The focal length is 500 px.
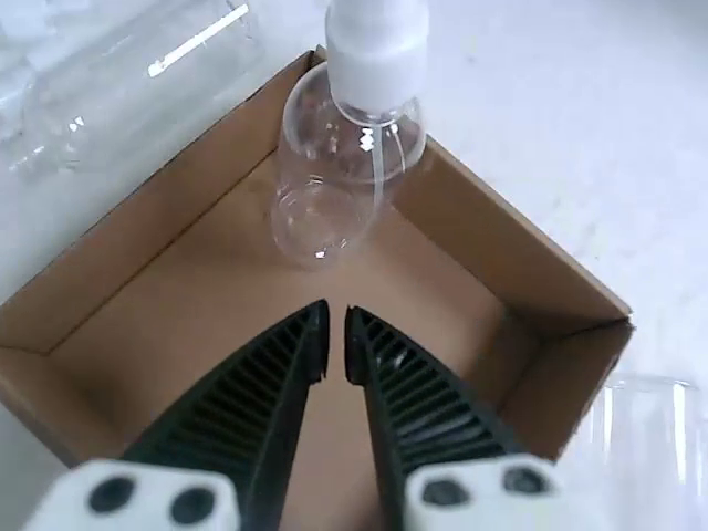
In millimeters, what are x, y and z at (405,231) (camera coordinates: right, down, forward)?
(20, -17, 242)

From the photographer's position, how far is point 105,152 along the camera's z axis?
0.225 meters

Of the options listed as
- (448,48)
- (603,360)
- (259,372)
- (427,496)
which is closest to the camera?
(427,496)

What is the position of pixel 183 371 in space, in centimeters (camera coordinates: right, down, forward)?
(-7.3, 4.2, 20.2)

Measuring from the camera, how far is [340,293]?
226 mm

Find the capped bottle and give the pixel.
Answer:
[346,166]

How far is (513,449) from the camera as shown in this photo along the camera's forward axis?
88 mm

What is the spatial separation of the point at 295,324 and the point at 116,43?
0.664ft

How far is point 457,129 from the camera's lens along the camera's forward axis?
0.272 meters

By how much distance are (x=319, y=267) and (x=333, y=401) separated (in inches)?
2.34

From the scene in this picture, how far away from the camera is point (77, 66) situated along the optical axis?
0.778ft

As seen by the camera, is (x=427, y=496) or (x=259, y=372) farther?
(x=259, y=372)

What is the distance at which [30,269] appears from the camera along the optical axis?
0.658ft

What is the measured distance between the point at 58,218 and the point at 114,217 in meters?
0.060

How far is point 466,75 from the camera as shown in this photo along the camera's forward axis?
0.288 meters

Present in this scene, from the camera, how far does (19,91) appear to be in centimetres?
22.6

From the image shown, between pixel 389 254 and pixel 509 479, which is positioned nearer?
pixel 509 479

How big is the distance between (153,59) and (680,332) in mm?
299
